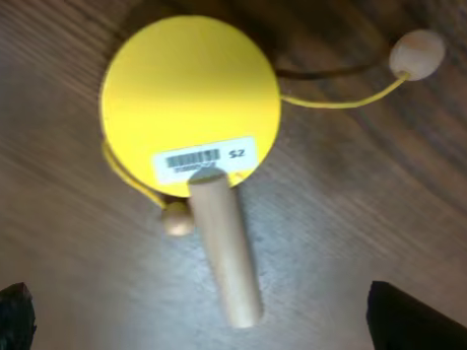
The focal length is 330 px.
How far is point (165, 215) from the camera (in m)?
0.113
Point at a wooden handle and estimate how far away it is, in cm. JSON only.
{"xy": [212, 201], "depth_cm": 10.2}
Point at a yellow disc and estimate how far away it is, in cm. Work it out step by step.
Pixel: (190, 91)
Edges: (103, 124), (276, 84)
Size in pixels = √((276 - 103)² + (124 - 84)²) = 178 px
Real size ≈ 5.0 cm
Depth = focal length · real size / size in pixels = 330 · 5.0 / 178 = 9.3 cm
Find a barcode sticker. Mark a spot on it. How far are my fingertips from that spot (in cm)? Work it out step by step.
Where the fingertips would meet: at (190, 302), depth ≈ 9.5 cm
Barcode sticker: at (228, 155), depth ≈ 9.8 cm
Ahead = object depth - fingertip depth = 9.8 - 9.5 = 0.3 cm
Right of the fingertips ≈ 1.1 cm
Down from the fingertips ≈ -4.2 cm
Straight-line distance = √(ahead² + right² + down²) = √(0.3² + 1.1² + (-4.2)²) = 4.4 cm
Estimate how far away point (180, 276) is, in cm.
13.5
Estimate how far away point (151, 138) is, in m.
0.095
